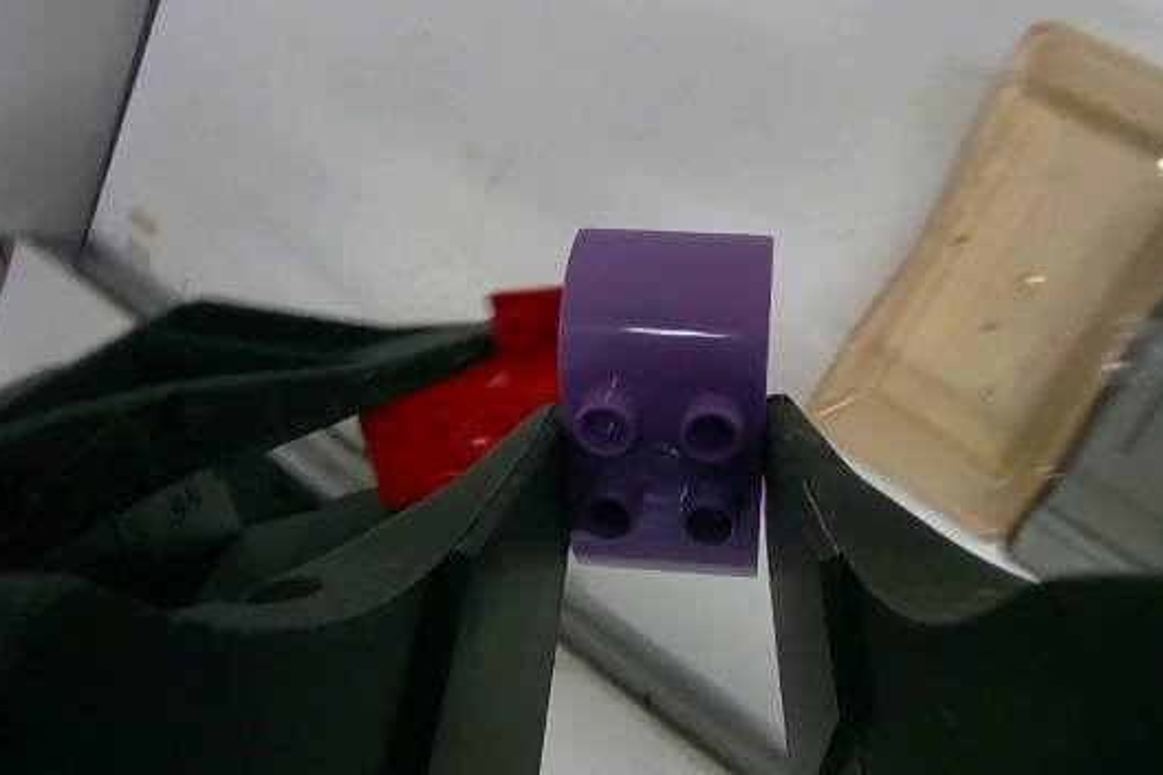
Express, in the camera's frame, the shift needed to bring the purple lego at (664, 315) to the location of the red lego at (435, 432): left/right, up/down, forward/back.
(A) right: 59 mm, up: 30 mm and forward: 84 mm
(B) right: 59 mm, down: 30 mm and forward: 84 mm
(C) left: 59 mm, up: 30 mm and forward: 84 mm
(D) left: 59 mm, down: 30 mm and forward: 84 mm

D

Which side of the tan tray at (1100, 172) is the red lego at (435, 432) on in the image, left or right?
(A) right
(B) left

B

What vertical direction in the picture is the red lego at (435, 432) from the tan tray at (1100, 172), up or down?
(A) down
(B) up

A

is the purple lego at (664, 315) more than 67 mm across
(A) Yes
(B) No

B

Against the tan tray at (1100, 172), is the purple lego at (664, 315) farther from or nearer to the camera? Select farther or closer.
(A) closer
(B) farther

A

